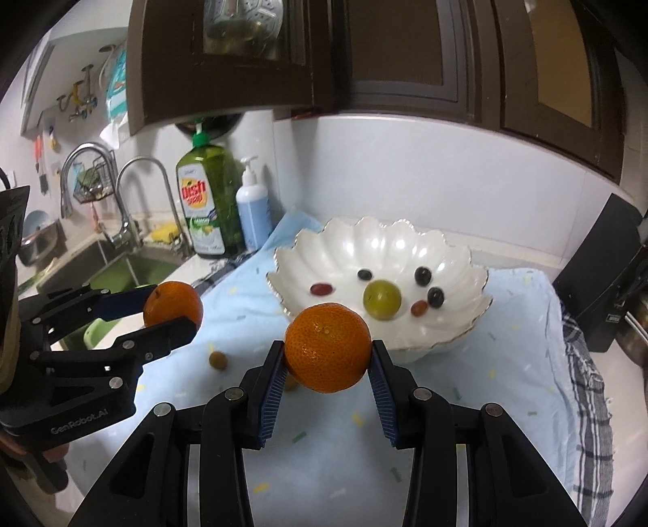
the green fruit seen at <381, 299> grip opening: 4.7 cm
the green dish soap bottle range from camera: 36.6 cm
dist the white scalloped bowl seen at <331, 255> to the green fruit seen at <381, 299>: 14.9 cm
